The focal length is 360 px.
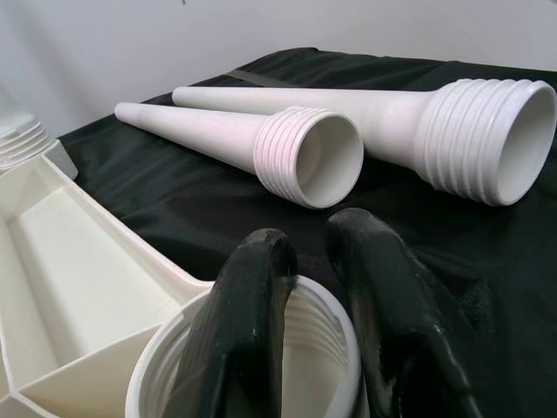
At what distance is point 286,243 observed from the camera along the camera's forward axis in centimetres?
9.0

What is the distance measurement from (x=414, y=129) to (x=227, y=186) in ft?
0.451

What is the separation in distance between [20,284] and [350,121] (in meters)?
0.226

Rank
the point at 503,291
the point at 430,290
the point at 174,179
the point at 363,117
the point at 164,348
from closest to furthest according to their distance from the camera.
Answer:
the point at 430,290
the point at 164,348
the point at 503,291
the point at 363,117
the point at 174,179

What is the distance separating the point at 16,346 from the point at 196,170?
18.3 centimetres

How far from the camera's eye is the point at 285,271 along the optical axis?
84mm

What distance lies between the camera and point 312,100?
26.1 centimetres

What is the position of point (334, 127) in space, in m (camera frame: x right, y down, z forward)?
(0.029, -0.043, 0.187)

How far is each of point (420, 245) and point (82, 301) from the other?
0.640 feet

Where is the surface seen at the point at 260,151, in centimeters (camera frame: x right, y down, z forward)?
(-1.0, -3.3, 20.6)

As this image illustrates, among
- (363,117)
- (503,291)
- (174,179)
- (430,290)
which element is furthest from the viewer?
(174,179)

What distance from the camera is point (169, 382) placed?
8.6cm

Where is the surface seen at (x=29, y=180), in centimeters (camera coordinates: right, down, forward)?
(-22.1, -2.5, 31.6)

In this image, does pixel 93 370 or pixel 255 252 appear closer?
pixel 255 252

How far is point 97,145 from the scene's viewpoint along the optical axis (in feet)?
1.393

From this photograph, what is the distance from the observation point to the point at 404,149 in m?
0.171

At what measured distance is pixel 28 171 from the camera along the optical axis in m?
0.308

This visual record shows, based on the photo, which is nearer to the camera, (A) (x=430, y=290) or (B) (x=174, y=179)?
(A) (x=430, y=290)

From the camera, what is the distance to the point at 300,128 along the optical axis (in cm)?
18.7

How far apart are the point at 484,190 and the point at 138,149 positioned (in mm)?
350

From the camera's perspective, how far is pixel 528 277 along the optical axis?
134mm

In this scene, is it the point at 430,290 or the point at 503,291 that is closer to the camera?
the point at 430,290

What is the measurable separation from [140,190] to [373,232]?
10.41 inches
